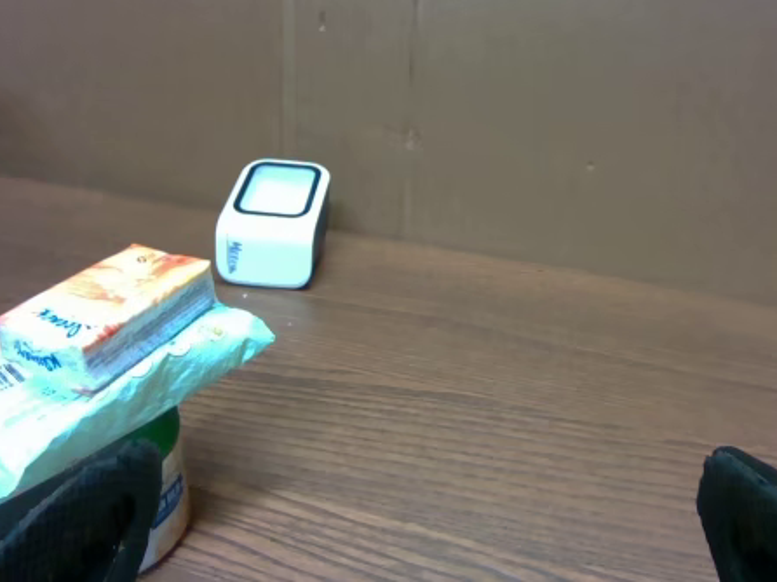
the teal pack left or right of hand: Left.
forward fingertip travel left to the teal pack: 8.9 cm.
